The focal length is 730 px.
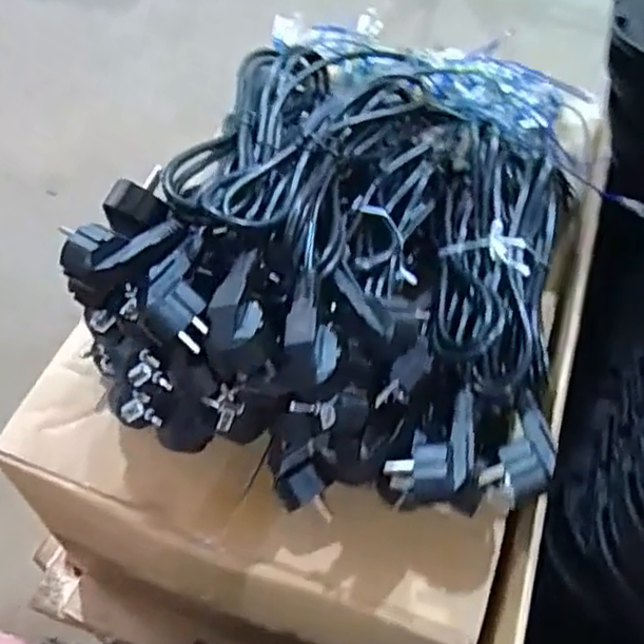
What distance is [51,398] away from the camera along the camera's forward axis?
519mm

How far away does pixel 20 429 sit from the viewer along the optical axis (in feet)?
1.650

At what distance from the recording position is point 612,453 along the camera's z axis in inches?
19.73

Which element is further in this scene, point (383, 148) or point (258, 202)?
point (383, 148)

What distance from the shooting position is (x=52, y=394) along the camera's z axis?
52.1 cm

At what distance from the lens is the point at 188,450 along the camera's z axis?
0.497 metres

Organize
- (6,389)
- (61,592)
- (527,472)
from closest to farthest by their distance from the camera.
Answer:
1. (527,472)
2. (61,592)
3. (6,389)

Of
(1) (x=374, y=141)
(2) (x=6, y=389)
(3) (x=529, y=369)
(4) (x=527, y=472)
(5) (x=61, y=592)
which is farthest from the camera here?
(2) (x=6, y=389)

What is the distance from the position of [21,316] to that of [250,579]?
59.93 inches

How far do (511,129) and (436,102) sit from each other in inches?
3.15

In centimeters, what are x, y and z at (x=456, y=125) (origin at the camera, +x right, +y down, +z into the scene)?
(12.4, -18.1, 65.4)

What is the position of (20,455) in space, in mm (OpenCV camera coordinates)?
(-201, 88, 495)

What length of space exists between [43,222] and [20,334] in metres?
0.340

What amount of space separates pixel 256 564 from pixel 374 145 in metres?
0.311

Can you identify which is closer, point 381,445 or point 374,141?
point 381,445

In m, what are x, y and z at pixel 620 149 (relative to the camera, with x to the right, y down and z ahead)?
(0.261, -0.152, 0.623)

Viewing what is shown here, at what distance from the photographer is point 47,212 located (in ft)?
6.509

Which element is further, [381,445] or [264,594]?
[264,594]

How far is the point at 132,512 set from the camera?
484 millimetres

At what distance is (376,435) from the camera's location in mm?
450

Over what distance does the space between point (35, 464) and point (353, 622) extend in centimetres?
23.2

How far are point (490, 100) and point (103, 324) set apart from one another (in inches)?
15.76

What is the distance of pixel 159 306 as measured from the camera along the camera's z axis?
1.346ft
